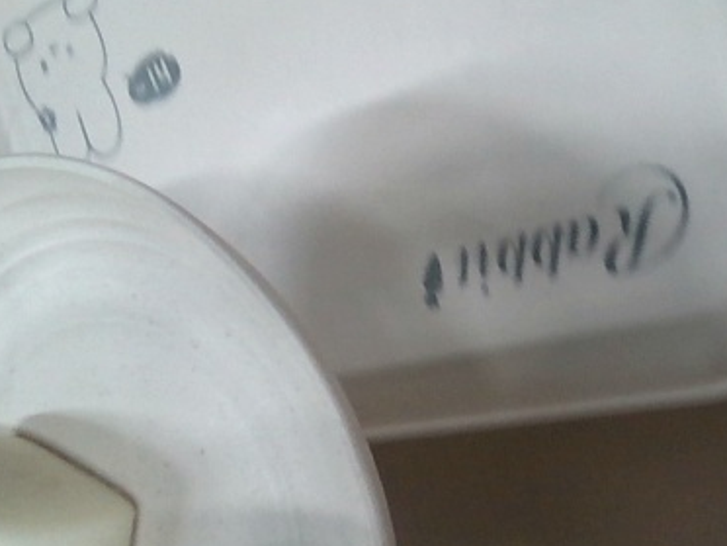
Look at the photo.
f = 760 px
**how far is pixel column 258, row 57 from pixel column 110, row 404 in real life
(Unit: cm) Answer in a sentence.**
Measured point to point, pixel column 110, row 404 and pixel column 258, row 57 are 12.4 cm apart.

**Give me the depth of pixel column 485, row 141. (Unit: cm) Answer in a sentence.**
The camera sees pixel column 485, row 141 at a depth of 22.1 cm.

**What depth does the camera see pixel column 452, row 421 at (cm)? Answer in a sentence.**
Pixel column 452, row 421 sits 24.8 cm from the camera.

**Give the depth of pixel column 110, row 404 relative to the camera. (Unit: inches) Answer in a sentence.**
Seen from the camera, pixel column 110, row 404 lies at a depth of 8.0 in.

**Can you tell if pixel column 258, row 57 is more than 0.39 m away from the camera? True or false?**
false

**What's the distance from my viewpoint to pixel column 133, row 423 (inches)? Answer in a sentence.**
From the lens, pixel column 133, row 423 is about 7.9 in away.

